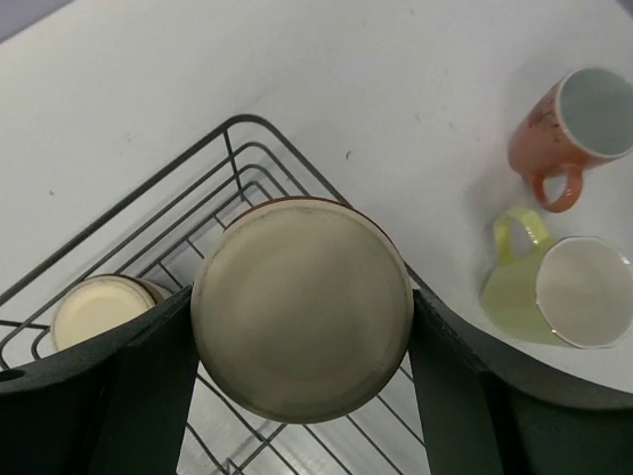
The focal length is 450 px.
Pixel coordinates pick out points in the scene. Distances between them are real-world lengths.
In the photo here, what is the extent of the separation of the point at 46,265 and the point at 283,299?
0.724ft

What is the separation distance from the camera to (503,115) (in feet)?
1.518

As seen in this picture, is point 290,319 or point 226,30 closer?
point 290,319

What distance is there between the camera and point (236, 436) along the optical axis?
0.374 m

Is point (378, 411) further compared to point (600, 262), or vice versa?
point (378, 411)

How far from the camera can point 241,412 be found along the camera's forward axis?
14.92 inches

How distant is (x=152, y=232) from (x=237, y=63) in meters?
0.184

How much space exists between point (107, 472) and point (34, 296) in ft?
1.193

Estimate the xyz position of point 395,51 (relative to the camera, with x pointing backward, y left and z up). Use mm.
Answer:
(-463, -82, 192)

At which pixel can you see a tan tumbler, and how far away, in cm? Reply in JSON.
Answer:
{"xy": [298, 304], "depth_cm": 12.7}

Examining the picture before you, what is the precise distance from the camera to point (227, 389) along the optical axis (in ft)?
0.417

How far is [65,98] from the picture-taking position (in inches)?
16.34

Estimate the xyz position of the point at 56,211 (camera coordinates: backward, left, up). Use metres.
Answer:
(-0.396, 0.230, 0.023)

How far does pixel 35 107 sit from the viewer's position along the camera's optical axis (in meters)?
0.410

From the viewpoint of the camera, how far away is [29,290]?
0.381m

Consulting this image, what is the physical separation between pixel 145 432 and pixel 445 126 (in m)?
0.425

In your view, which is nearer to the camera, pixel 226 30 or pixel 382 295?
pixel 382 295

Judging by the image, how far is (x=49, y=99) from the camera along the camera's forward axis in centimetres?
41.3
